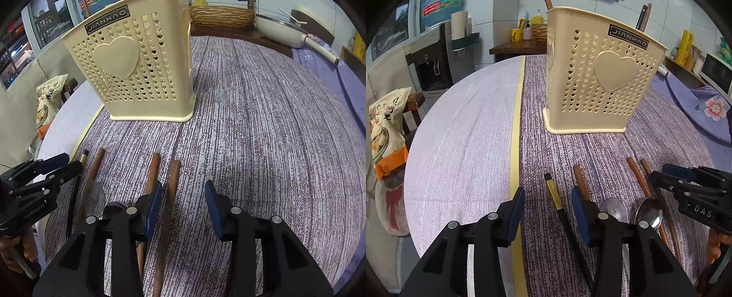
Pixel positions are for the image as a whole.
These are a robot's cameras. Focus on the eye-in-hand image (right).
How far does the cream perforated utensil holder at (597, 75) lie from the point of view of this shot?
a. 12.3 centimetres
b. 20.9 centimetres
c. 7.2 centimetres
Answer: a. 12.3 centimetres
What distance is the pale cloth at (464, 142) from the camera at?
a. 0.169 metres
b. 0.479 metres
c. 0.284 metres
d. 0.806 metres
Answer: a. 0.169 metres
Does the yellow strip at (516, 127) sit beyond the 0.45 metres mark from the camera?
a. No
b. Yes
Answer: a. No
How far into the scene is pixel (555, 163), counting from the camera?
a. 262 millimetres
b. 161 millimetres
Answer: b. 161 millimetres
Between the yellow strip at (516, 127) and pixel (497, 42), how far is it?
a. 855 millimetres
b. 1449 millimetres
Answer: a. 855 millimetres
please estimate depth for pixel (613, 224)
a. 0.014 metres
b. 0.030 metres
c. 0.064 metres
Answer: c. 0.064 metres
